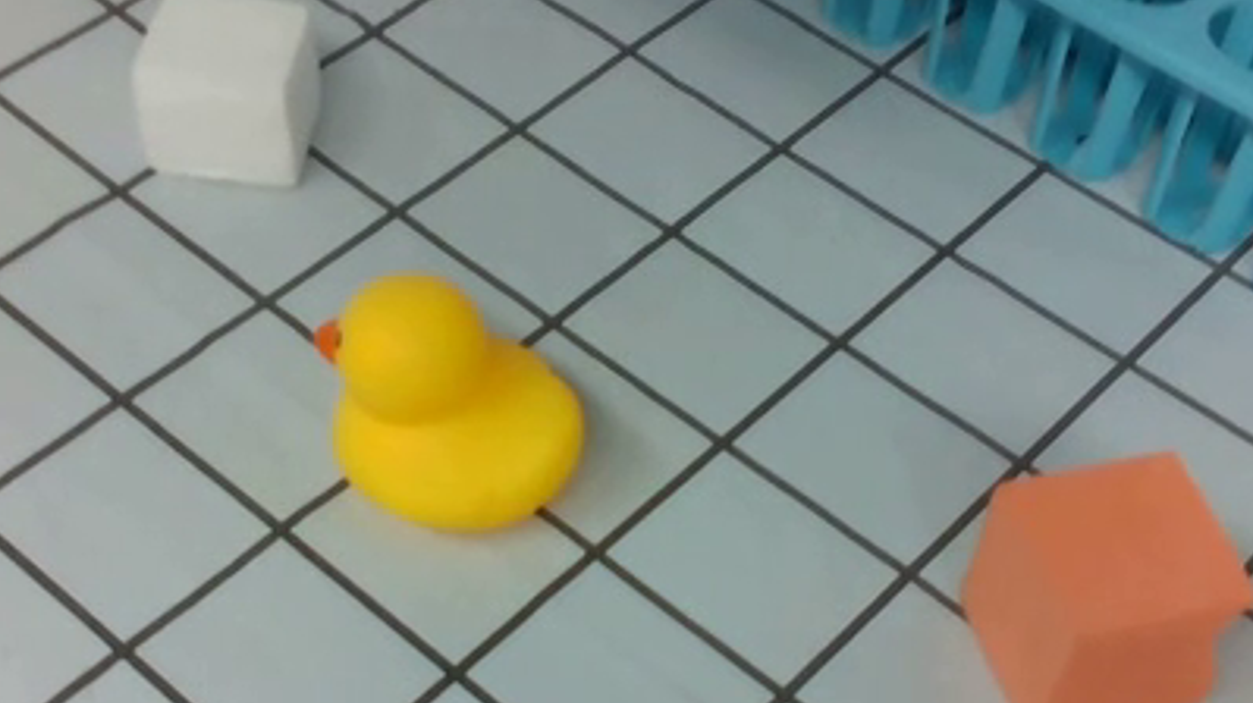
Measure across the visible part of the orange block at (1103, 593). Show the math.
Real size ≈ 5.0 cm
Edges: (970, 620), (1241, 566)
Size in pixels = sqrt((1241 - 970)^2 + (620 - 566)^2) = 276 px
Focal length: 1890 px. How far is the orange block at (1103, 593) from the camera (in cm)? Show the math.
Depth = focal length * real size / size in pixels = 1890 * 5.0 / 276 = 34.2 cm
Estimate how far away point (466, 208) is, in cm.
43.4
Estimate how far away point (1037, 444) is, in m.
0.402
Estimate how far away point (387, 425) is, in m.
0.362
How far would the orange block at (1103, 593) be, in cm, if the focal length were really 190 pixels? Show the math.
Depth = focal length * real size / size in pixels = 190 * 5.0 / 276 = 3.4 cm
